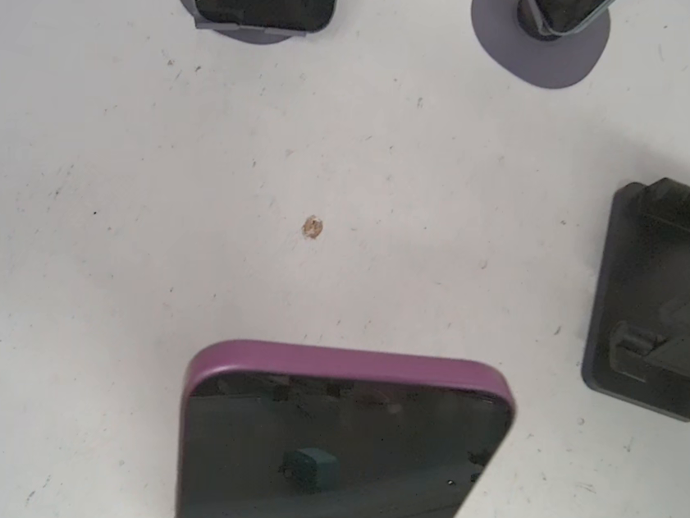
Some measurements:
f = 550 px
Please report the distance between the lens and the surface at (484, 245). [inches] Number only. 13
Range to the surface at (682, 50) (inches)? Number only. 15
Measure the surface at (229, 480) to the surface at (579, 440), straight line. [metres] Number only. 0.24
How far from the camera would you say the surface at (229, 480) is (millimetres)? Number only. 121
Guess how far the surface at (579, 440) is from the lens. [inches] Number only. 12
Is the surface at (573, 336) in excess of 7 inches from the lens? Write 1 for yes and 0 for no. 1
